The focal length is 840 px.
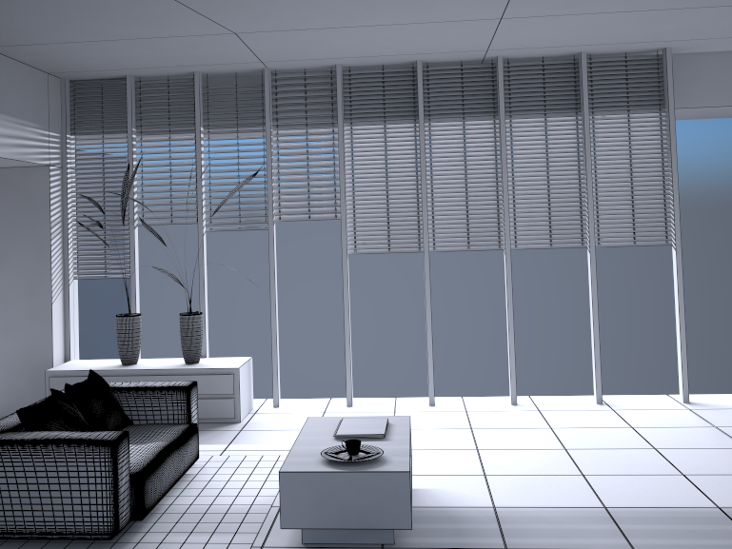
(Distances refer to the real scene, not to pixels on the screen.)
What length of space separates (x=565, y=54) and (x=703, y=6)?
5.45ft

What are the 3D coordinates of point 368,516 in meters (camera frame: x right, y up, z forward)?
(0.01, -1.17, 4.25)

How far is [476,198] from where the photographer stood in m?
7.54

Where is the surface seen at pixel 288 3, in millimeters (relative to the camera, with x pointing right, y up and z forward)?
(-498, 1758, 5287)

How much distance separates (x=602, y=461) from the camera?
573 centimetres

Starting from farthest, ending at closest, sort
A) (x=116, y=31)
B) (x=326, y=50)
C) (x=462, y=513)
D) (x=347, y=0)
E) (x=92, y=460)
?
(x=326, y=50) → (x=116, y=31) → (x=347, y=0) → (x=462, y=513) → (x=92, y=460)

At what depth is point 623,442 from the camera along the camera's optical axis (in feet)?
20.3

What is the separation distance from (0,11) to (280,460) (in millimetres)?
3522

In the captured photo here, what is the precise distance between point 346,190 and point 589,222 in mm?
2142

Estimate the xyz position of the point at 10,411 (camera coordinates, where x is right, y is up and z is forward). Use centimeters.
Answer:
(-316, -121, 748)

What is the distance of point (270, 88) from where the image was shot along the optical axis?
751cm

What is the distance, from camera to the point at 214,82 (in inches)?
307

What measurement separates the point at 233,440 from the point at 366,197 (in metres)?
2.46

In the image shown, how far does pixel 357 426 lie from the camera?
5.06m

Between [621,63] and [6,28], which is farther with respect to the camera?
[621,63]

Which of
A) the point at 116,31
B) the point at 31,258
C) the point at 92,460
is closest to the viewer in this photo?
the point at 92,460

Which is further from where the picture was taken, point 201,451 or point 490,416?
point 490,416

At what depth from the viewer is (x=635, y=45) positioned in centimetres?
709

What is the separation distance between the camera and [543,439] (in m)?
6.34

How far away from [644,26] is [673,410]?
3.12 metres

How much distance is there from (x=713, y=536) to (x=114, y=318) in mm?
16833

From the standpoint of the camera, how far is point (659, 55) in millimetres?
7379

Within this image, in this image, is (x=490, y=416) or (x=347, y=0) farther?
(x=490, y=416)
